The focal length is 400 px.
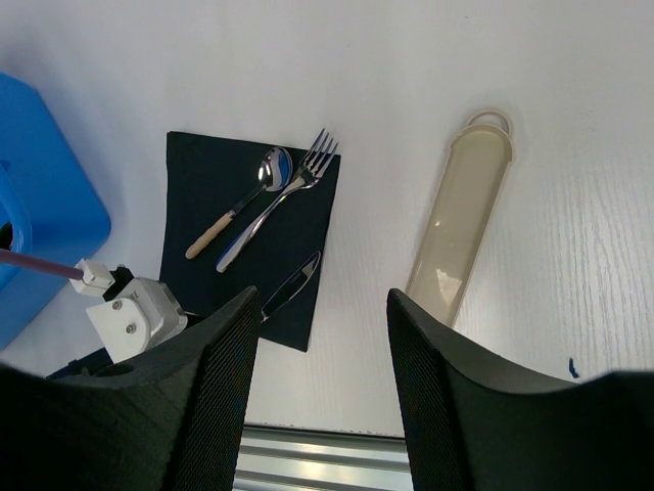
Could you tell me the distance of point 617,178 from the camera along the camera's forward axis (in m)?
0.294

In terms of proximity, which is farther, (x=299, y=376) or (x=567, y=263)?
(x=299, y=376)

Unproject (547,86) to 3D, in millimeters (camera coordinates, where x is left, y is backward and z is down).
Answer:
(-169, -306, -122)

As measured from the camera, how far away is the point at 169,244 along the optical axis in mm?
460

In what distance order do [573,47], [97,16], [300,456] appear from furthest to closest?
[97,16] > [300,456] > [573,47]

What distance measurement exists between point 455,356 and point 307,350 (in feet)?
1.097

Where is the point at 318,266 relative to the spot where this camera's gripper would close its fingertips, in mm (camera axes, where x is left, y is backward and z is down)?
(7, -242, 3)

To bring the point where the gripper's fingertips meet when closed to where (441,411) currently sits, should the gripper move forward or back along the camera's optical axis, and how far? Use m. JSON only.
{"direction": "back", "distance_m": 0.074}

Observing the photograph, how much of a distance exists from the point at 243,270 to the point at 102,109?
0.895 ft

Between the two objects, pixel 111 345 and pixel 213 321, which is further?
pixel 111 345

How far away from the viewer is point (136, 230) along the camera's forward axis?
1.569 ft

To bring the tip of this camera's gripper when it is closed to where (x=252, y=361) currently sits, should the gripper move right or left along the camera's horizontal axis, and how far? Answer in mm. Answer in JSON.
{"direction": "left", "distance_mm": 22}

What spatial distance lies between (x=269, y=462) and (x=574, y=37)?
0.485 metres

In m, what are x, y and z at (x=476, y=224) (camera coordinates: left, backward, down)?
(-0.123, -0.331, -0.017)

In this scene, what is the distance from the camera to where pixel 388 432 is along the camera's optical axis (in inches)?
14.92

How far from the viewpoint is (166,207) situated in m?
0.457

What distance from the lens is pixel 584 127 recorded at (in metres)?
0.299

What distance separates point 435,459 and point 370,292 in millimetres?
295

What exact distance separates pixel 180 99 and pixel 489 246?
35.4 centimetres

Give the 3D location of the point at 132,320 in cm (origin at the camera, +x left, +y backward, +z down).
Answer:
(12.0, -24.3, 4.6)

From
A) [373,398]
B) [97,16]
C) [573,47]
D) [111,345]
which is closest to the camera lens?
[111,345]

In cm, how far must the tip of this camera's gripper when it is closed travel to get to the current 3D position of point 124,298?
15.8

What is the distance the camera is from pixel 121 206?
484 mm

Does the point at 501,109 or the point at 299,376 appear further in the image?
the point at 299,376

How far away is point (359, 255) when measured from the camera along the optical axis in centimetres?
37.5

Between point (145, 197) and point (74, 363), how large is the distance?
22.3cm

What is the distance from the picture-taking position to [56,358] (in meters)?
0.556
